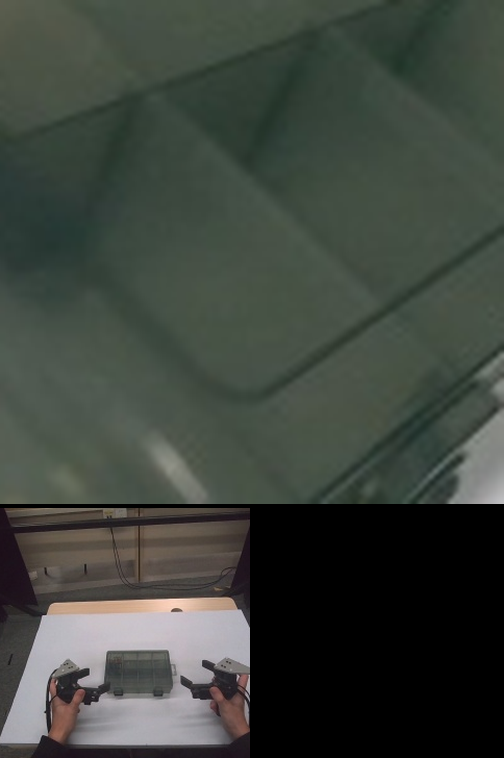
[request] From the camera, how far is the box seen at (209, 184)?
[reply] Its depth is about 16.3cm.
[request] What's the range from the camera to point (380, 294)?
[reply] Its depth is about 15.4cm.
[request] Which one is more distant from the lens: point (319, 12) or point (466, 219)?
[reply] point (319, 12)
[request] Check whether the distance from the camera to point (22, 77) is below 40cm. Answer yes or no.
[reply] Yes.
